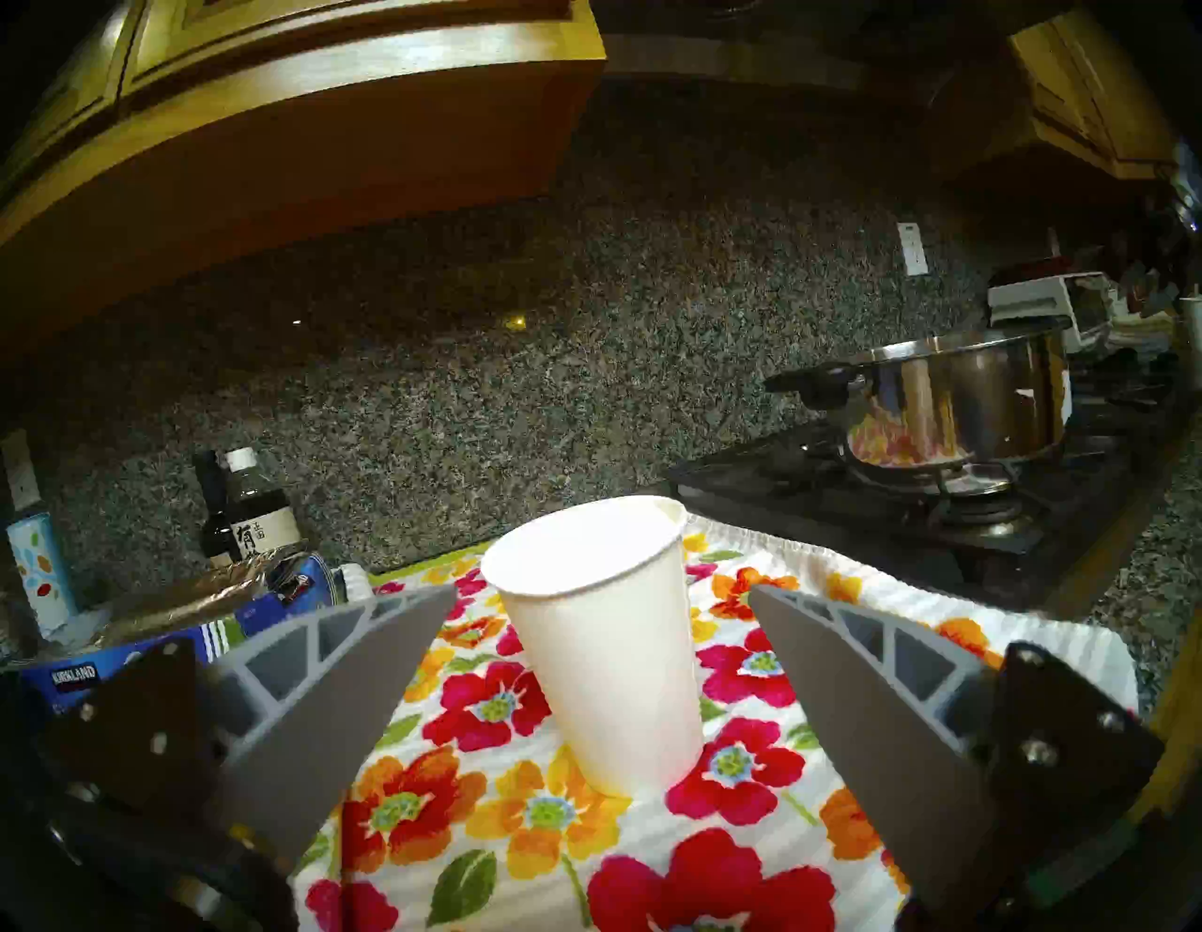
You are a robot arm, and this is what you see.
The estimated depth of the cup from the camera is 15.2 centimeters.
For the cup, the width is 6.4 centimeters.
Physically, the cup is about 12.4 centimeters in length.
